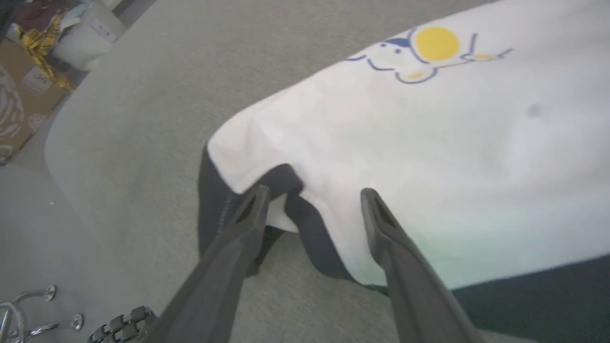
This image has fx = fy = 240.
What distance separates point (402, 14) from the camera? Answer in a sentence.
The photo places point (402, 14) at a depth of 19.7 centimetres.
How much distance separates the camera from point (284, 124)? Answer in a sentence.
Measured from the camera, point (284, 124) is 14.3 centimetres away.
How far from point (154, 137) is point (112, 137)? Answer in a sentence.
Between point (112, 137) and point (154, 137), the distance is 7.4 centimetres.
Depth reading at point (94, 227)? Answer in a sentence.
In camera coordinates, point (94, 227) has a depth of 23.6 centimetres.
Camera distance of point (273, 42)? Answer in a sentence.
The distance from the camera to point (273, 42) is 23.1 centimetres.
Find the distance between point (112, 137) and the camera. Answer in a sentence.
From where the picture was taken, point (112, 137) is about 26.6 centimetres away.
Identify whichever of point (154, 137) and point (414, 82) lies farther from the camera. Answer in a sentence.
Of the pair point (154, 137) and point (414, 82), the one farther out is point (154, 137).
